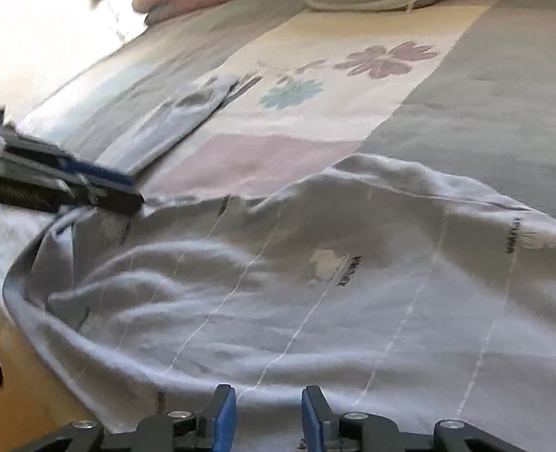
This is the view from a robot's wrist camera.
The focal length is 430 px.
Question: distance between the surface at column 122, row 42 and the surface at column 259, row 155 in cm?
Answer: roughly 193.1 cm

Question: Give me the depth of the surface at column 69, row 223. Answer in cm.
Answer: 34.6 cm from the camera.

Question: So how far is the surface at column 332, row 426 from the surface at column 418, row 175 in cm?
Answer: Around 18.1 cm.

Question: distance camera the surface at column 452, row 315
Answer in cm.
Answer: Somewhere near 17.7 cm.

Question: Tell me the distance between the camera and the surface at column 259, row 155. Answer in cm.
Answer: Roughly 35.8 cm.

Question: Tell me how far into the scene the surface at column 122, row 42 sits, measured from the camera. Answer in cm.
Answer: The depth is 191.8 cm.

